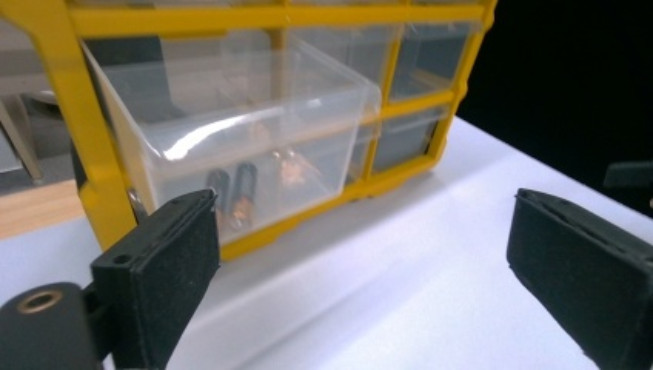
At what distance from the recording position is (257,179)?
17.6cm

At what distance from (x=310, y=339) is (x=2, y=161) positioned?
1.407m

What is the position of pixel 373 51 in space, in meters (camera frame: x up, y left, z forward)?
(0.117, -0.041, 0.292)

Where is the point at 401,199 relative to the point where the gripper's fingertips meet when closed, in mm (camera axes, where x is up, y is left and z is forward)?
(-11, -84, 306)

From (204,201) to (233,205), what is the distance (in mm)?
89

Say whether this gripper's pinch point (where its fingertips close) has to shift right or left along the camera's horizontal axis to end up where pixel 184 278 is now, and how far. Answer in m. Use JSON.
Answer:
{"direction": "left", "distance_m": 0.042}

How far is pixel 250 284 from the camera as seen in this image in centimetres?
29.9

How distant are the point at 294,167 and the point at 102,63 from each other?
123 mm

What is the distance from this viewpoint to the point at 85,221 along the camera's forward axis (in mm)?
331

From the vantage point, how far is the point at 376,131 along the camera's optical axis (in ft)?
1.139

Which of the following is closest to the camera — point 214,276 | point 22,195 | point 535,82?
point 214,276

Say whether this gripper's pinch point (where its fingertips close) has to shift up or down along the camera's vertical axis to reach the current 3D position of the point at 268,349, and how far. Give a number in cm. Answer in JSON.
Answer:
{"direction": "down", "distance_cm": 11.9}

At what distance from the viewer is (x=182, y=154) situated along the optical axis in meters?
0.123

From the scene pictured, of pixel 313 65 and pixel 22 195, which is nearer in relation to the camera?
pixel 313 65

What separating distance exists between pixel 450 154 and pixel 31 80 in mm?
1302

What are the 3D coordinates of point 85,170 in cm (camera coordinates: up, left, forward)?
(0.9, 14.3, 19.6)

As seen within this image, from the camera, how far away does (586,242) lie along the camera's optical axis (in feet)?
0.230

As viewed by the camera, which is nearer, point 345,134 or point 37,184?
point 345,134

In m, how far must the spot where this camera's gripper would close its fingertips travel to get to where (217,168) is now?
0.071

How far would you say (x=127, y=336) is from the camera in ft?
0.199

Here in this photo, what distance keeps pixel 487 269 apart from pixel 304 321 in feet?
0.665

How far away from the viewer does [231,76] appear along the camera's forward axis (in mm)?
203

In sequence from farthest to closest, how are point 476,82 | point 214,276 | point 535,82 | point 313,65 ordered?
point 476,82 > point 535,82 > point 214,276 > point 313,65

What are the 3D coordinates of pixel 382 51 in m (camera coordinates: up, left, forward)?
(0.119, -0.050, 0.299)

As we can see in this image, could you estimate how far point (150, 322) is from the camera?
0.063 m

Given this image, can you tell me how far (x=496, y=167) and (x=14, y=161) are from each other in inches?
58.59

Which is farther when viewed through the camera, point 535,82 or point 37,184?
point 37,184
